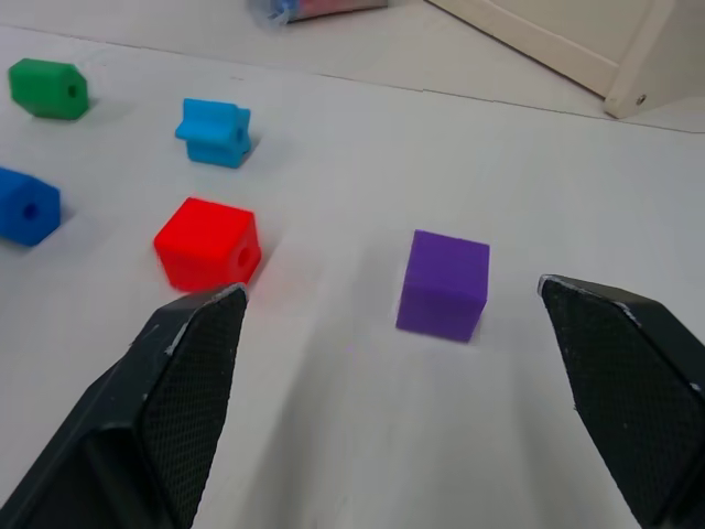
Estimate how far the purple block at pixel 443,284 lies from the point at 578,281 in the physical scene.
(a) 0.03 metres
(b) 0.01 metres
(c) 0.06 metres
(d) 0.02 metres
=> c
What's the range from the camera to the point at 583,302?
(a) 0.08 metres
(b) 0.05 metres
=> a
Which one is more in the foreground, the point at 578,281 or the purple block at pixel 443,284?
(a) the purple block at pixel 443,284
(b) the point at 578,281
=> b
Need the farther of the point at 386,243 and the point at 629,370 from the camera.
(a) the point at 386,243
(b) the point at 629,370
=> a
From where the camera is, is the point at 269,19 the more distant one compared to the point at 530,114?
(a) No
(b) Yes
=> b
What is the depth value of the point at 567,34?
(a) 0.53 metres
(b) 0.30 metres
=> b
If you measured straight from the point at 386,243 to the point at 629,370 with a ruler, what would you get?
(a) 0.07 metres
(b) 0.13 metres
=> b
